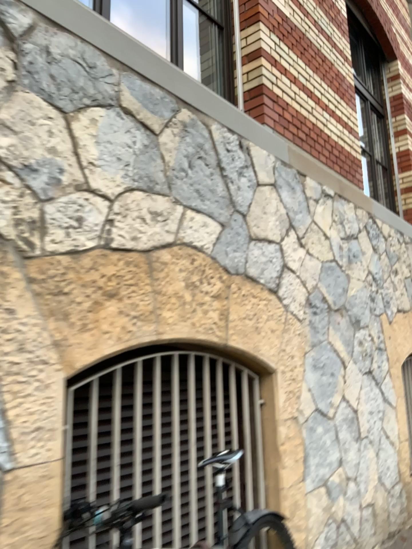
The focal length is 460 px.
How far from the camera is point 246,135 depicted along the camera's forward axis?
8.91 feet

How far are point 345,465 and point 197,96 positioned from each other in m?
2.48

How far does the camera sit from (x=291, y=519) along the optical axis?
2.48 metres

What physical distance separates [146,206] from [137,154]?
226 millimetres

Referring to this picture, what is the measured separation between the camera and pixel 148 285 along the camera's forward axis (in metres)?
1.93

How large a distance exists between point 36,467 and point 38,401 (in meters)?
0.20

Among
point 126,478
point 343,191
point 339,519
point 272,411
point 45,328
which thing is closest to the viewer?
point 45,328

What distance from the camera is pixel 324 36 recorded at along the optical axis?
164 inches

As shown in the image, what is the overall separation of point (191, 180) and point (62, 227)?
31.4 inches

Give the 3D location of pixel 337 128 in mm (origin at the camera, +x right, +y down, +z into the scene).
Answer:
(1172, -1245, 4090)

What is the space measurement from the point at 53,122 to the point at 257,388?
164 cm

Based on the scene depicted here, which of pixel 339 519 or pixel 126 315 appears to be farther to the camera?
pixel 339 519

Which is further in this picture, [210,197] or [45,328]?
[210,197]

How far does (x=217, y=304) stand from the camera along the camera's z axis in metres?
2.23

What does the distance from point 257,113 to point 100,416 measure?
7.51 ft

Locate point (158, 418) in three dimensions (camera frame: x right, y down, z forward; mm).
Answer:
(-202, 654, 2010)

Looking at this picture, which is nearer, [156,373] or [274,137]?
[156,373]

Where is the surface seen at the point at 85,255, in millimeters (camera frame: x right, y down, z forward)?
(-444, -50, 1712)

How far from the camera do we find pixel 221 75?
11.4 ft

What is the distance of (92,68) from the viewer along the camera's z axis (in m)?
1.86

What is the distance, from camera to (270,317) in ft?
8.37

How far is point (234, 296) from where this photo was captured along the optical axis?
92.0 inches

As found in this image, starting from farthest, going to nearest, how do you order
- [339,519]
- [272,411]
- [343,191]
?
[343,191]
[339,519]
[272,411]
